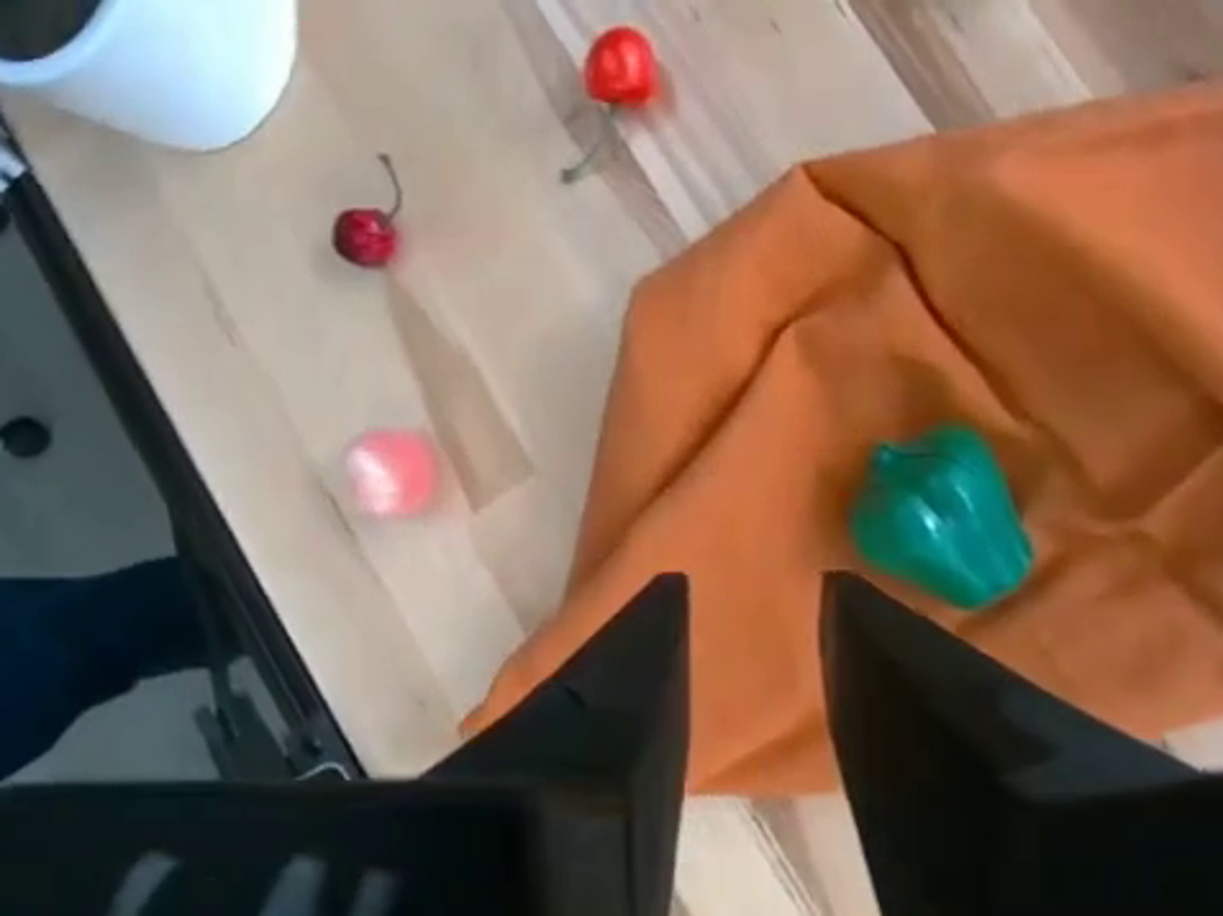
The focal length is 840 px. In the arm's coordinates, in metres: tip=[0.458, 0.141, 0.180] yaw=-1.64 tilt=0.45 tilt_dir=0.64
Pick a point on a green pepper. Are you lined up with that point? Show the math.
Green pepper: pixel (944, 517)
Where the gripper would land: (870, 515)
Gap right in the image ≈ 0.021 m
Gap up in the image ≈ -0.001 m
Image right, in the arm's axes = (cos(yaw), sin(yaw)) = (cos(-1.64), sin(-1.64)) = (-0.069, -0.998)
Image up, in the arm's axes = (-sin(yaw), cos(yaw)) = (0.998, -0.069)
Move = gap right · image right + gap up · image up = 0.021 · (-0.069, -0.998) + (-0.001) · (0.998, -0.069) = (-0.002, -0.021) m
New position = tip + move = (0.458, 0.141) + (-0.002, -0.021) = (0.456, 0.120) m
Distance to move = √((-0.002)² + (-0.021)²) = 0.021 m
Lined up (within 0.02 m)? 0.021 ≥ 0.02, so no
